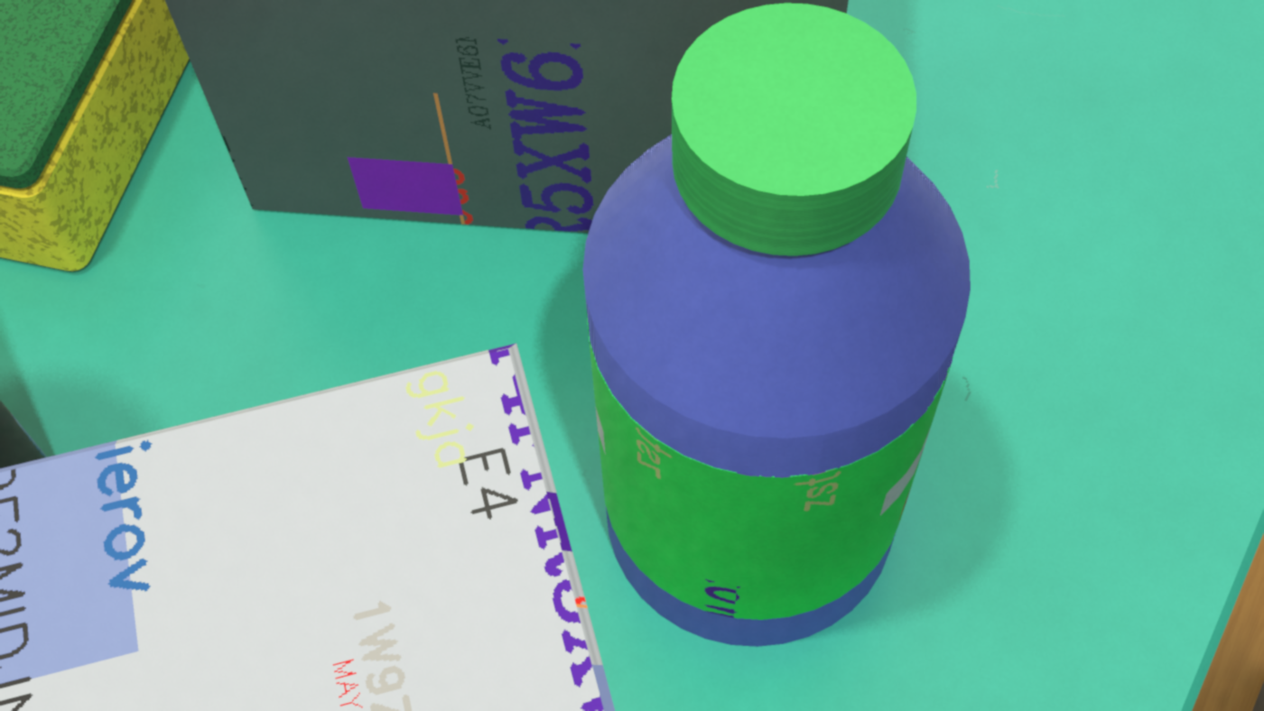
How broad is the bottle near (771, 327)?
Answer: about 54 millimeters
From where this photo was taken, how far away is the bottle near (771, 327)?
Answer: about 200 millimeters
